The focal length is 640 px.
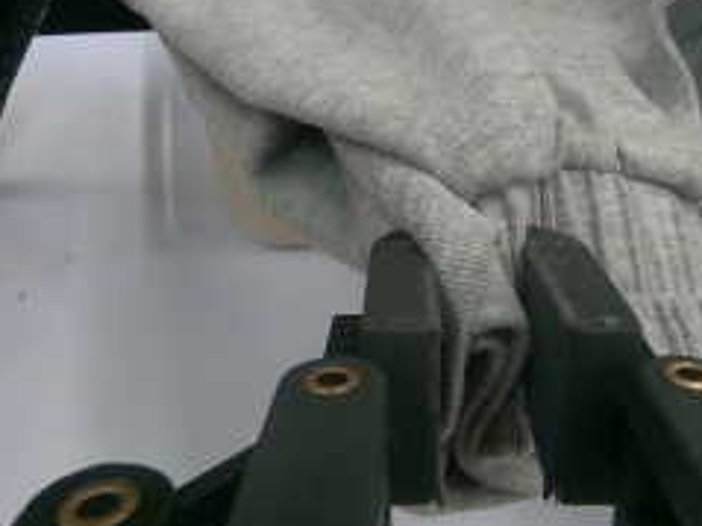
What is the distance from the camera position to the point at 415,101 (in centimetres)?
11.3

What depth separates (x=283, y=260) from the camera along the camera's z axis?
304 millimetres

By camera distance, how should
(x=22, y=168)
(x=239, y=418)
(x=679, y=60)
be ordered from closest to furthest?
(x=679, y=60) → (x=239, y=418) → (x=22, y=168)

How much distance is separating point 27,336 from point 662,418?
26.6cm

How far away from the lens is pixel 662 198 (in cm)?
12.2

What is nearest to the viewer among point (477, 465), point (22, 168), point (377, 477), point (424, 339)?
point (377, 477)

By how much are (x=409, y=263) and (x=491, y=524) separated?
0.539 ft

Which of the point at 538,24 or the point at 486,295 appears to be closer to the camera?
the point at 486,295

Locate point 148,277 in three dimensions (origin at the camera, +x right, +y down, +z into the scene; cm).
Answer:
(-8.8, 0.7, 29.5)

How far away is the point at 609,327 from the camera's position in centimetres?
7.4

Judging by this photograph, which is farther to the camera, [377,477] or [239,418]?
[239,418]

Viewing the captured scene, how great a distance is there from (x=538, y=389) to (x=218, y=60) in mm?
93

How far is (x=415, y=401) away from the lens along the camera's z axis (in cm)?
7.8

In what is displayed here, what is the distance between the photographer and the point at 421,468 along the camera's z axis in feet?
0.256

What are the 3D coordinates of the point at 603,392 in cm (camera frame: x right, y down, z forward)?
(3.1, 1.6, 7.6)

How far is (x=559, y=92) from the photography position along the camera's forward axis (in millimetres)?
125

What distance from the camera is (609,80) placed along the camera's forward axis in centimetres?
13.8

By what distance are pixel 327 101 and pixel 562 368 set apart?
0.063 metres

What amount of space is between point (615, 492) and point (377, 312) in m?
0.039

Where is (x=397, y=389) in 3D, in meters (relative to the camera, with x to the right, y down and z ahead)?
(0.006, 0.016, 0.079)

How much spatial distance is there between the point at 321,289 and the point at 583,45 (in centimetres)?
17.1

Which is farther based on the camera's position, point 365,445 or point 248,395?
point 248,395

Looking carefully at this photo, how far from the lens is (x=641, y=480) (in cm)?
7.0
